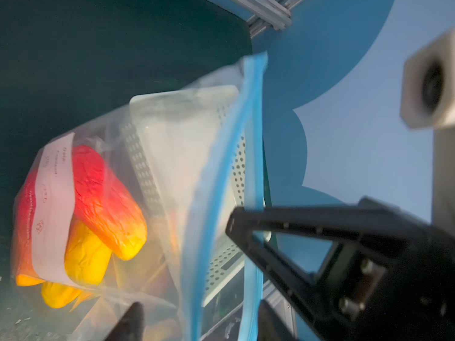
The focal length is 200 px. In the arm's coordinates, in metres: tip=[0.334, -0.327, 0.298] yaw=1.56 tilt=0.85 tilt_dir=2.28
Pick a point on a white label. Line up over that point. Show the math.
White label: at (52, 209)
Where the gripper would land: (177, 292)
Offset right in the image ≈ -0.044 m
Offset up in the image ≈ 0.039 m
Image right, in the arm's axes = (cos(yaw), sin(yaw)) = (cos(1.56), sin(1.56)) = (0.011, 1.000)
Image up, in the arm's axes = (-sin(yaw), cos(yaw)) = (-1.000, 0.011)
Move = offset right × image right + offset up × image up = -0.044 × (0.011, 1.000) + 0.039 × (-1.000, 0.011) = (-0.039, -0.044) m
Target = tip + move = (0.334, -0.327) + (-0.039, -0.044) = (0.295, -0.371) m
Length of the move = √((-0.039)² + (-0.044)²) = 0.059 m
Lined up before the move (within 0.02 m)? 0.059 ≥ 0.02, so no
